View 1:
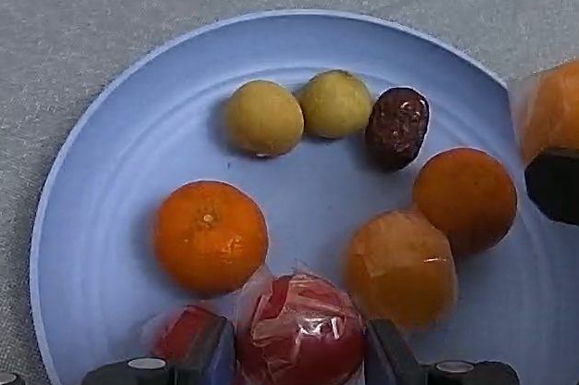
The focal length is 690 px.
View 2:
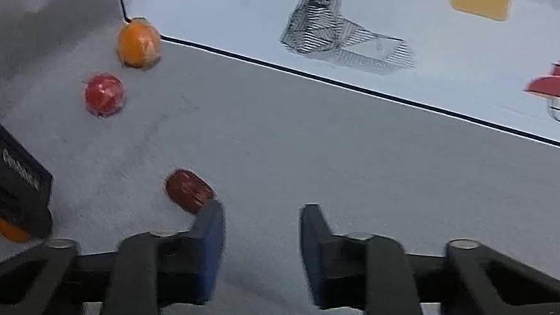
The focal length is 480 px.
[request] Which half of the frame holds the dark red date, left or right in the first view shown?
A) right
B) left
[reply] A
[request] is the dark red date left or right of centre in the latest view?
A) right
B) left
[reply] B
